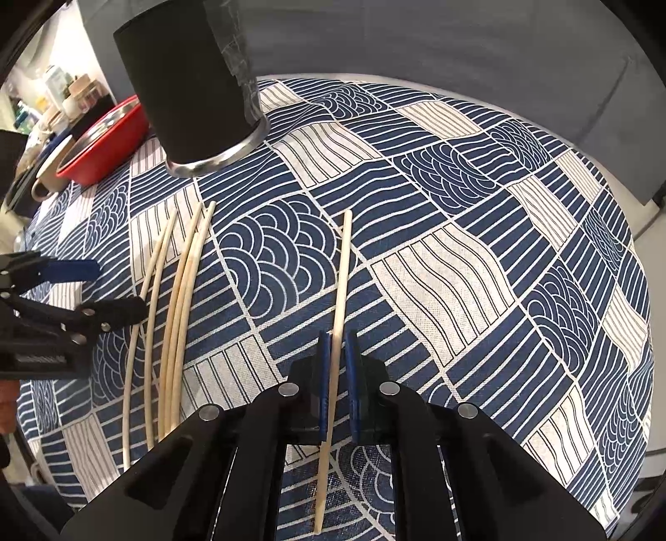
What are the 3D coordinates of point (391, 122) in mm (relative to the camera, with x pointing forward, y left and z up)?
(220, -61, 157)

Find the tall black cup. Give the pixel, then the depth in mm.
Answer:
[189,83], 125 mm

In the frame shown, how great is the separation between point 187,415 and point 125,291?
0.348 feet

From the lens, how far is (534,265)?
0.475 ft

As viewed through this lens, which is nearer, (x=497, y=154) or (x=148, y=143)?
(x=497, y=154)

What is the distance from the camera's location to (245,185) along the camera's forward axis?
183 millimetres

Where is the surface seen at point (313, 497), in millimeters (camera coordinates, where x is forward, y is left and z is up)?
(93, 9, -110)

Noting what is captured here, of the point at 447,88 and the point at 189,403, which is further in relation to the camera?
the point at 447,88

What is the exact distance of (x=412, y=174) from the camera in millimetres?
184

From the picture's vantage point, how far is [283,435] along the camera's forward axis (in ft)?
0.207

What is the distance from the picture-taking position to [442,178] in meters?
0.182

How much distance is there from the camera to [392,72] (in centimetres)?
25.3

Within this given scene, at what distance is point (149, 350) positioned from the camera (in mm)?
126

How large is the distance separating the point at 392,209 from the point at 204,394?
165mm

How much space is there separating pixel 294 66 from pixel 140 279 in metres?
0.339

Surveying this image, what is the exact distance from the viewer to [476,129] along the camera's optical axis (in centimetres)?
21.9

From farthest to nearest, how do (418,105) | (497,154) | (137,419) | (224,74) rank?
(418,105) → (497,154) → (224,74) → (137,419)

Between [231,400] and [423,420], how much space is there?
10.0 cm
